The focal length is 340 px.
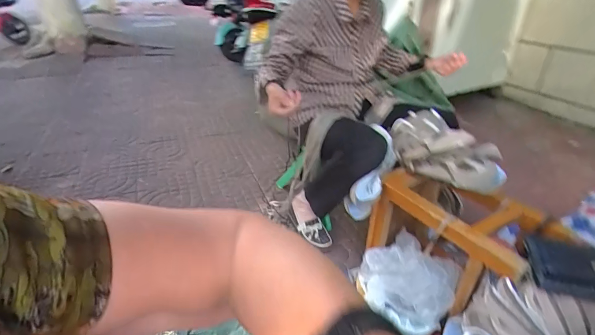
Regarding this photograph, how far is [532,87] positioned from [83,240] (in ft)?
7.374

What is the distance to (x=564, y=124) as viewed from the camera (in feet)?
5.837

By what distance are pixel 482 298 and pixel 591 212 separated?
823mm

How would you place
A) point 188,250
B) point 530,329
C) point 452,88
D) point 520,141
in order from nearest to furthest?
point 188,250 → point 530,329 → point 520,141 → point 452,88

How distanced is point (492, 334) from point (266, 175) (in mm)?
1033

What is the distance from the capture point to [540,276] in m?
0.611

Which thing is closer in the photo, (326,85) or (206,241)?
(206,241)

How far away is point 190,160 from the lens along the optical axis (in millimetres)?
1665

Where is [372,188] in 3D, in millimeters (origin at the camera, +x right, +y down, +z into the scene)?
(200, 57, 919)

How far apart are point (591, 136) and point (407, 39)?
1.013 metres

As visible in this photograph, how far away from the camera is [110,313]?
0.204 metres

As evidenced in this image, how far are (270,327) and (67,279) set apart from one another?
4.38 inches

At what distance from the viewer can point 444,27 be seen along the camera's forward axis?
65.82 inches

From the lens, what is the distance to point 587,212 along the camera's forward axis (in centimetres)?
118.3

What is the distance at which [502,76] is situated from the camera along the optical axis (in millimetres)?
1960

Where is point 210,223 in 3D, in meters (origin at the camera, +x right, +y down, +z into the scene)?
(-0.066, 0.042, 0.261)

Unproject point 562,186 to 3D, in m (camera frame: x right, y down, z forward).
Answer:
(1.063, 0.077, 1.376)

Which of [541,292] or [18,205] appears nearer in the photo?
[18,205]

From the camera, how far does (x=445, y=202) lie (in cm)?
107.7

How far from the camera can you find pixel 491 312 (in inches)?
25.40

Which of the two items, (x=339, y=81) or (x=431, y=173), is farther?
(x=339, y=81)

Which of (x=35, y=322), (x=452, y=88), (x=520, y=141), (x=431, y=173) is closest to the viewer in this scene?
(x=35, y=322)

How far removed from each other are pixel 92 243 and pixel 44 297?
0.032 m
